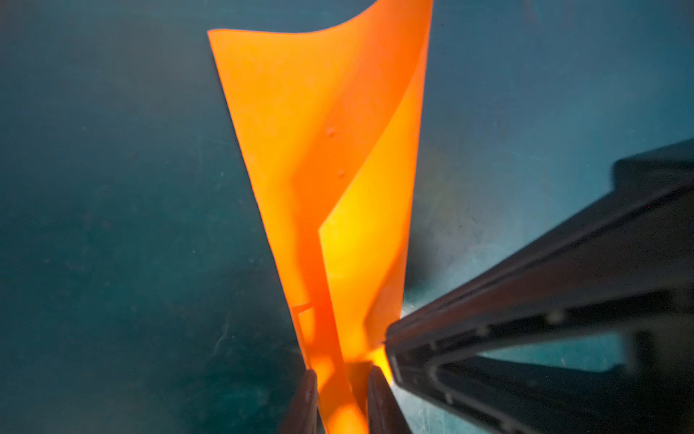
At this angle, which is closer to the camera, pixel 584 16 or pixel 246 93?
pixel 246 93

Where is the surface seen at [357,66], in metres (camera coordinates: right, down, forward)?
(0.006, -0.068, 0.108)

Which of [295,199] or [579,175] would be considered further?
[579,175]

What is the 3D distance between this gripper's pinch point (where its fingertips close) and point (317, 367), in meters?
0.010

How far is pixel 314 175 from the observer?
9.8cm

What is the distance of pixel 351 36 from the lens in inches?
4.27

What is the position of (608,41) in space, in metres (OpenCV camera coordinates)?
(0.201, -0.134, 0.185)

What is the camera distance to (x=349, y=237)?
99 millimetres

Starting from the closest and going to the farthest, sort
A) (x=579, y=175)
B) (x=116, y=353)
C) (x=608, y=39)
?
(x=116, y=353) < (x=579, y=175) < (x=608, y=39)

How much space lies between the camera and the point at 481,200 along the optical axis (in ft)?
0.434

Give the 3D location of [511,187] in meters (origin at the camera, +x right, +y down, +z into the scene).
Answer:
(0.097, -0.023, 0.141)

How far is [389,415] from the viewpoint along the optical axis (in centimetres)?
6.7

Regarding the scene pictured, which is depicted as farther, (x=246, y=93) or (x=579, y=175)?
(x=579, y=175)

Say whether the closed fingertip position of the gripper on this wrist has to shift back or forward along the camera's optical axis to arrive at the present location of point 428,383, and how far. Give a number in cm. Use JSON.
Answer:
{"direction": "back", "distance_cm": 2.2}

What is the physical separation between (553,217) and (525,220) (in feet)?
0.087

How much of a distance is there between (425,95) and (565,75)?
12.1cm

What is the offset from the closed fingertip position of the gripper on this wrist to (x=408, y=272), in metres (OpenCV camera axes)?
(0.031, -0.032, 0.020)

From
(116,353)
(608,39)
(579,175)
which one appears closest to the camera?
(116,353)

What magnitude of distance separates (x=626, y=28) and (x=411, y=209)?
25.4cm

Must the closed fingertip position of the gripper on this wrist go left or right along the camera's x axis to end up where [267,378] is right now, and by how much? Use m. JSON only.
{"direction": "left", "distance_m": 0.028}

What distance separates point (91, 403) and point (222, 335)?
39mm

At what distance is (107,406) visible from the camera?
0.247 feet

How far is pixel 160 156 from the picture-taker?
83 millimetres

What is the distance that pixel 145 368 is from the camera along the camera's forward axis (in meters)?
0.079

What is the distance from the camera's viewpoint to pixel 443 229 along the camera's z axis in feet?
0.402

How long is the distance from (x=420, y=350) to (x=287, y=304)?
1.99 inches

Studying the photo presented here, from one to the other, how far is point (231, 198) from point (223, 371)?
5.8 cm
